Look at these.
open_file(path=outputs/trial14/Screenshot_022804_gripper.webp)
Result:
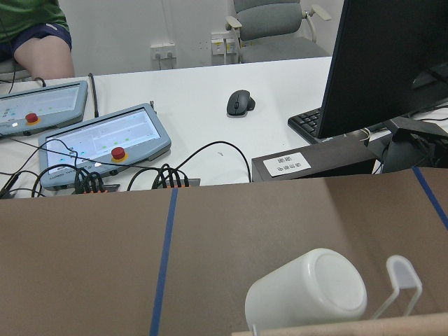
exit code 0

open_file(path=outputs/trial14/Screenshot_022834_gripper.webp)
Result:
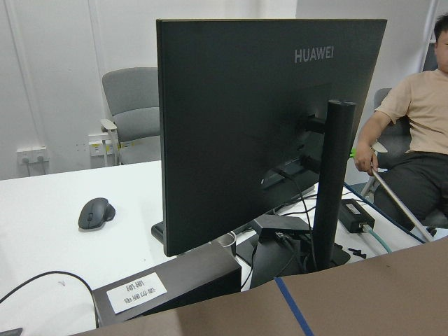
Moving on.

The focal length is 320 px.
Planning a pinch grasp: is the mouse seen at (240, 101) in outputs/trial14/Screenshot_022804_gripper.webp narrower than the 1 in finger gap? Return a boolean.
False

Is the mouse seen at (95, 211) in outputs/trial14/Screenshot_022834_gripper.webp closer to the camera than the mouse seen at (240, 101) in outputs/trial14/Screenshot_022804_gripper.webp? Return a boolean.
True

